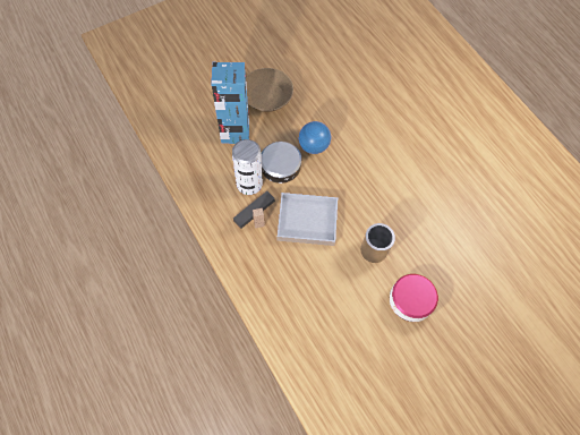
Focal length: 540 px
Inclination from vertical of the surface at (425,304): 90 degrees
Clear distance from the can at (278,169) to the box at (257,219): 8.6 centimeters
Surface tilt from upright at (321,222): 90 degrees
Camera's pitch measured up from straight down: 24 degrees
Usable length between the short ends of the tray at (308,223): 10.7 centimeters
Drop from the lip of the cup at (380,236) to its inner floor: 6.6 centimeters
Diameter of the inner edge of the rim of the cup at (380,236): 4.6 centimeters
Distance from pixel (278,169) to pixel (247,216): 11.6 centimeters
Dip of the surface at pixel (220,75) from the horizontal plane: 0 degrees
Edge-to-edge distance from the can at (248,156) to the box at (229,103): 7.1 centimeters
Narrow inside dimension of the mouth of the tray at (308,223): 9.0 centimeters
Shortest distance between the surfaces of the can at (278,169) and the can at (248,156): 0.8 centimeters
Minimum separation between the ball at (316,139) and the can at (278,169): 1.0 centimeters
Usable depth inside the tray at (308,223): 1.9 centimeters
